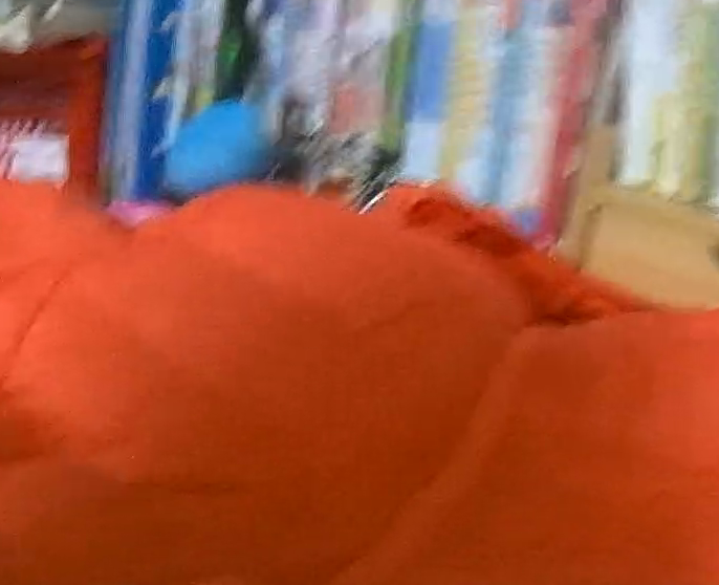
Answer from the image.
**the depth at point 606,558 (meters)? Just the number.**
0.213

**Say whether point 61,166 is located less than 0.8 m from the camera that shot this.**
Yes.

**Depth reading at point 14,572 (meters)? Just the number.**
0.182

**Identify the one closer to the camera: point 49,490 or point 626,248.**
point 49,490

